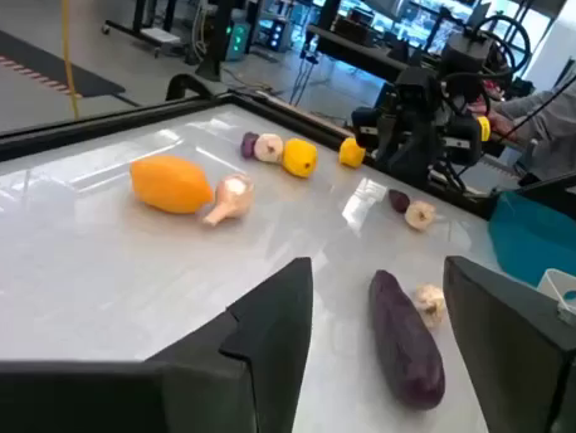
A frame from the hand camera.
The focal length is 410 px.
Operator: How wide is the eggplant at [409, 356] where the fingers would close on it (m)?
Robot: 0.042 metres.
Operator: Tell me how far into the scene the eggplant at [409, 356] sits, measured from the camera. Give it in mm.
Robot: 284 millimetres.
